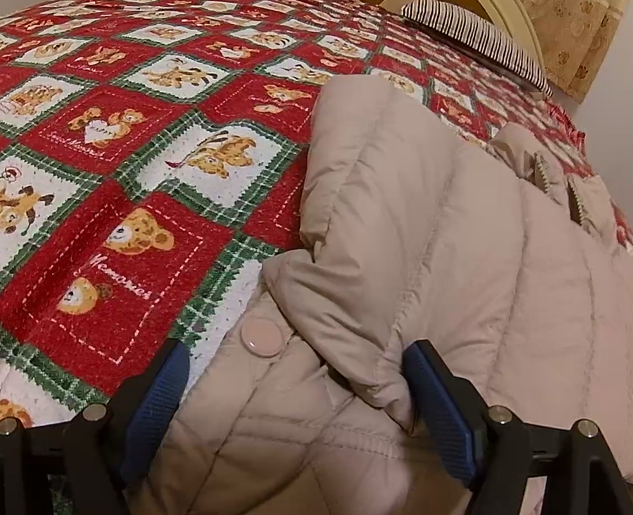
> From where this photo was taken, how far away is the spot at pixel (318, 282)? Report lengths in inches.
~4.0 in.
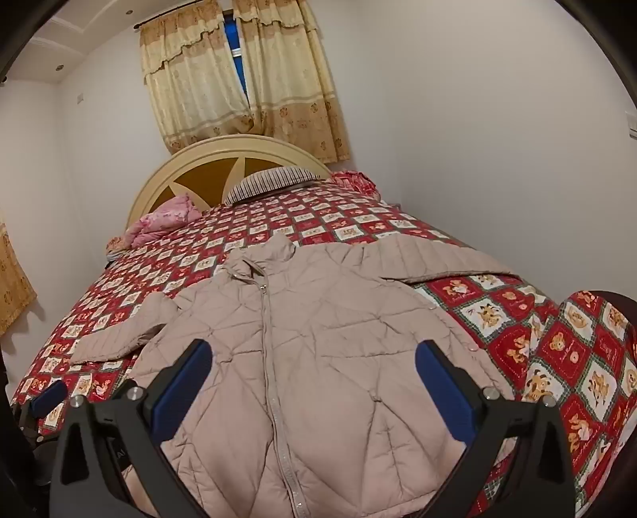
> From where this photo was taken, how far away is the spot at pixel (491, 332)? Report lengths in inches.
~11.3 in.
